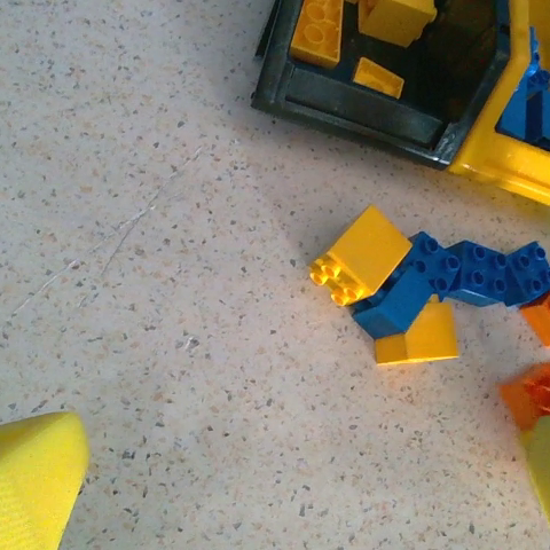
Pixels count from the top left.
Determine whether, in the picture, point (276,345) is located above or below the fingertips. above
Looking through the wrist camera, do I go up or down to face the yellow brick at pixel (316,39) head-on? up
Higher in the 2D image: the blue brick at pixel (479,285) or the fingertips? the blue brick at pixel (479,285)
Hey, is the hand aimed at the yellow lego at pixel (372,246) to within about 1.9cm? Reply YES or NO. NO
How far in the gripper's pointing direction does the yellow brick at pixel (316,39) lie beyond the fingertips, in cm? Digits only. 22.4
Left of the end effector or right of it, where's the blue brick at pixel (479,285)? right
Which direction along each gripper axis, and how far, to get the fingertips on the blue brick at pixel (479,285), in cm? right: 9.9, down: 4.9, forward: 15.9
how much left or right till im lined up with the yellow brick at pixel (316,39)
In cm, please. right: 0.4
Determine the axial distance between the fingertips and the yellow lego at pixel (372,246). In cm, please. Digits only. 14.2
